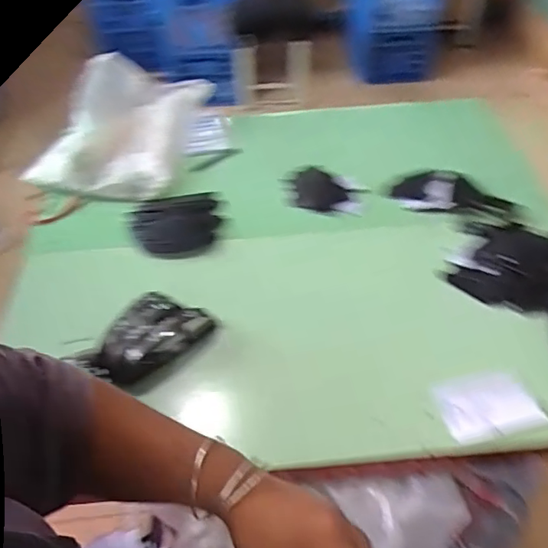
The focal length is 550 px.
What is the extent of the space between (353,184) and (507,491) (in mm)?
683

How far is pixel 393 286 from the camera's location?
116.1 centimetres

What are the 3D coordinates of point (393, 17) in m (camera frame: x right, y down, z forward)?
(0.509, -1.091, 2.353)

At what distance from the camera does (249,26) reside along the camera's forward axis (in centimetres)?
207.2

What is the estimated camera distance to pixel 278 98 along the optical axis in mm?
2476

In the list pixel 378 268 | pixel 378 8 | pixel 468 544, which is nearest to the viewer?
pixel 468 544

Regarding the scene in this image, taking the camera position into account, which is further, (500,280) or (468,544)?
(500,280)

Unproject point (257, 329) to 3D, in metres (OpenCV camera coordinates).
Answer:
(-0.035, 0.119, 1.186)

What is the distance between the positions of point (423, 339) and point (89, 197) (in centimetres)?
76.3

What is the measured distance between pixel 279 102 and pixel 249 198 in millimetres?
1424

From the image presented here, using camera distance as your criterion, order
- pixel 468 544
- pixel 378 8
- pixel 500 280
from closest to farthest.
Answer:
pixel 468 544, pixel 500 280, pixel 378 8

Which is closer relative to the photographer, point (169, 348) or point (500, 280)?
point (169, 348)

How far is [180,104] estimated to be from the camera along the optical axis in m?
1.225

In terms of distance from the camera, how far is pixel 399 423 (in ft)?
3.795

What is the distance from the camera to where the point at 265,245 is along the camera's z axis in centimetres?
116.5

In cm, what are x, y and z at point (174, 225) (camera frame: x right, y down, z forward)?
(-20.2, -9.9, 113.0)

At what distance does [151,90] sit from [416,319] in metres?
0.797

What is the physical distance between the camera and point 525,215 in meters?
1.175

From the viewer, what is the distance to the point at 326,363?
1203 mm

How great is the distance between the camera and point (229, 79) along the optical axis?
90.21 inches

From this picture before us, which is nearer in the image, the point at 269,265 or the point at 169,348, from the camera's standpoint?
the point at 169,348

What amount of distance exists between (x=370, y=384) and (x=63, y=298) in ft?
2.184

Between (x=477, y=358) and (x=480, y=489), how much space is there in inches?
10.87
